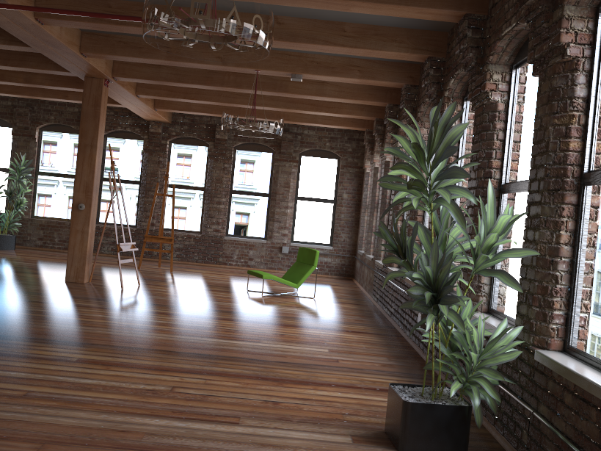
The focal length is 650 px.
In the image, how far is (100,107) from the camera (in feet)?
31.8

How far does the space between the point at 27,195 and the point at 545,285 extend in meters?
13.1

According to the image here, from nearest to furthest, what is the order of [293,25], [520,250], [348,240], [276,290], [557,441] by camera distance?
[557,441]
[520,250]
[293,25]
[276,290]
[348,240]

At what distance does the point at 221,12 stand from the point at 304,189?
36.7 ft

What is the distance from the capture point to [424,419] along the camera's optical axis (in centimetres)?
383

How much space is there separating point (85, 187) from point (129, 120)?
511cm

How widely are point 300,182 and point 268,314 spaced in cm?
664

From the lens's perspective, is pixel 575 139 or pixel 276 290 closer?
pixel 575 139

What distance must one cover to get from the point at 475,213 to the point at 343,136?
9.38 meters

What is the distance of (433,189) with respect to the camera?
12.7 feet

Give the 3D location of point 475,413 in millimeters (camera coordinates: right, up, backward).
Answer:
(1020, -1095, -3806)

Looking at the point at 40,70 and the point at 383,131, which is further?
the point at 383,131

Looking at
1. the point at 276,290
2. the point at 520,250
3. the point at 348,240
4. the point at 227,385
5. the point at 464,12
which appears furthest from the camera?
the point at 348,240

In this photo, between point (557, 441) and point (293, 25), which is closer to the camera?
point (557, 441)

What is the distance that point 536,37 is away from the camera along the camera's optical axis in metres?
4.14

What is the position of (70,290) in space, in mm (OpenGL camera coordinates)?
(-3161, -890, -8914)

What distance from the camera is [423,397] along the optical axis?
4066 millimetres

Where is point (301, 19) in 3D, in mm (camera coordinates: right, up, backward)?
(15, 2157, -6778)

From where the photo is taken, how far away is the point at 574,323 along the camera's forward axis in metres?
3.71

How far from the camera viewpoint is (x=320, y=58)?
8249 mm

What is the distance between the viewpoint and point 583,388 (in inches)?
124

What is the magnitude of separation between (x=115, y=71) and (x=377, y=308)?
17.6 ft

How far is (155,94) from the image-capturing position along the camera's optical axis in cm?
1115
